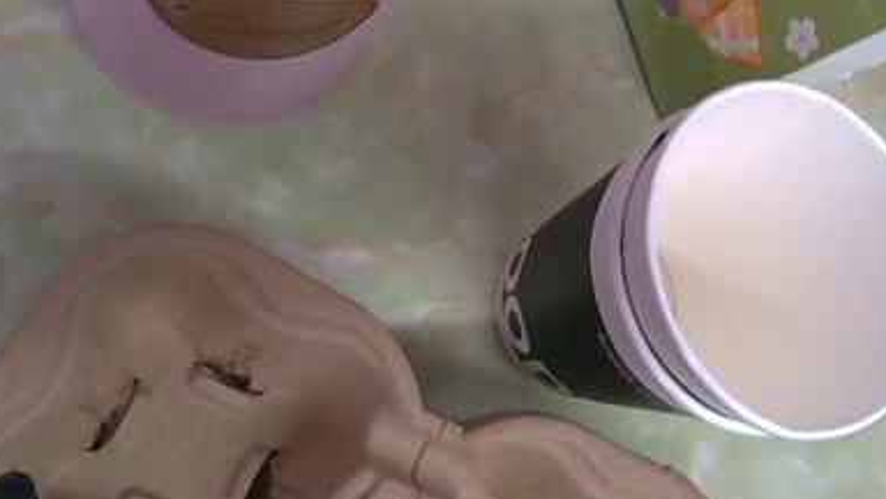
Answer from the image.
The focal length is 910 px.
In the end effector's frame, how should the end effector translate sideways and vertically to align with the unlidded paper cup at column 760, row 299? Right: 0.089 metres; down: 0.100 metres.
